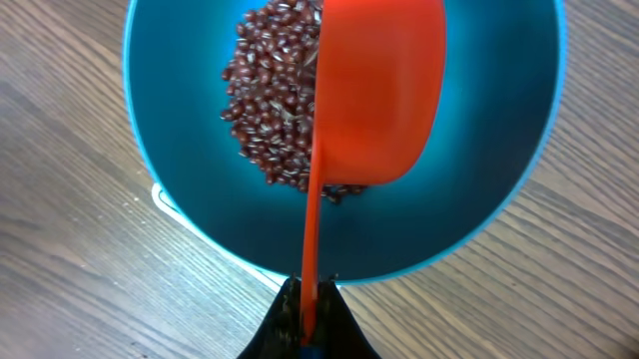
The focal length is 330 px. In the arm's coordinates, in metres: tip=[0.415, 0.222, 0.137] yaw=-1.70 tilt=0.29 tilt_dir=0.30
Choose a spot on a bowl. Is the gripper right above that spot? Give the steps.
Bowl: at (393, 228)
Going straight down, the gripper lands at: (335, 219)
Offset right in the image ≈ 0.029 m
Offset up in the image ≈ 0.000 m
Image right, in the arm's axes = (cos(yaw), sin(yaw)) = (cos(-1.70), sin(-1.70)) = (-0.129, -0.992)
Image up, in the arm's axes = (-sin(yaw), cos(yaw)) = (0.992, -0.129)
Move = offset right · image right + offset up · image up = 0.029 · (-0.129, -0.992) + 0.000 · (0.992, -0.129) = (-0.004, -0.029) m
New position = tip + move = (0.415, 0.222) + (-0.004, -0.029) = (0.411, 0.193) m
Distance to move = √((-0.004)² + (-0.029)²) = 0.029 m
Lined up (within 0.02 m)? 0.029 ≥ 0.02, so no
